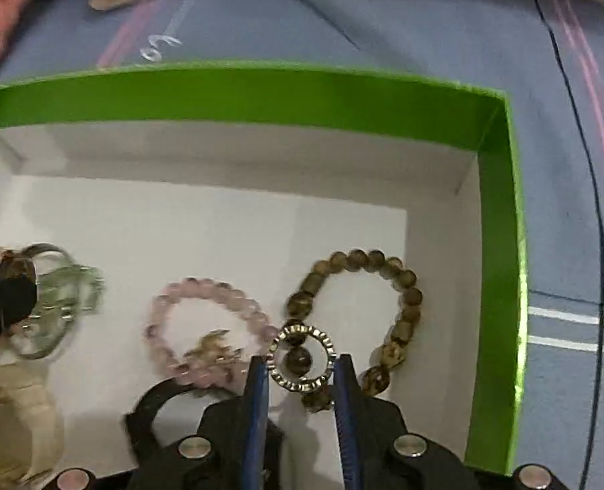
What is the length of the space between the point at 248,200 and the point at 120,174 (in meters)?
0.079

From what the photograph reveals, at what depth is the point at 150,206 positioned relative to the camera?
0.206 meters

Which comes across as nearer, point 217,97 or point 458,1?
point 217,97

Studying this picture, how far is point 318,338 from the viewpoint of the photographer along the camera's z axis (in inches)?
6.64

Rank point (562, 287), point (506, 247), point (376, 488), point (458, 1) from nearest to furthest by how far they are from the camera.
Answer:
point (376, 488)
point (506, 247)
point (562, 287)
point (458, 1)

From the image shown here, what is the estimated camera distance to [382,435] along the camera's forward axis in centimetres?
8.3

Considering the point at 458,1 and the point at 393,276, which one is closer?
the point at 393,276

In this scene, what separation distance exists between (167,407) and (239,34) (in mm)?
234

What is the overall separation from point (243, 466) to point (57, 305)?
0.511 feet

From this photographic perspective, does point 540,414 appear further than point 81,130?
No

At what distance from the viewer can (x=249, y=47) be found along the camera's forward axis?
0.248 m

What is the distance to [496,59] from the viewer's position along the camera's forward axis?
0.231 meters

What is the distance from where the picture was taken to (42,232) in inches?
8.15

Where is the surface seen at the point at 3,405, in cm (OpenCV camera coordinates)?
(-13.5, 7.0, 13.9)

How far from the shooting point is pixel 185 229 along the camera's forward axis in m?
0.199

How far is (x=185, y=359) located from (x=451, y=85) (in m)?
0.144

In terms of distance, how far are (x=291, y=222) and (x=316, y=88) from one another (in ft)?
0.227

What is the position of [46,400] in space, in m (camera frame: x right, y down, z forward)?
(-0.122, 0.072, 0.159)

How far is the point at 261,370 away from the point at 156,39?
0.842ft

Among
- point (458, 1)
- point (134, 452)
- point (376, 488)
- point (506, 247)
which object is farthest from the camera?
point (458, 1)

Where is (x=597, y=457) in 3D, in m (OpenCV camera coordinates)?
(0.142, 0.099, 0.139)

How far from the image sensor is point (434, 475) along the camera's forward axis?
0.066 meters

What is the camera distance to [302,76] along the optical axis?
5.53 inches
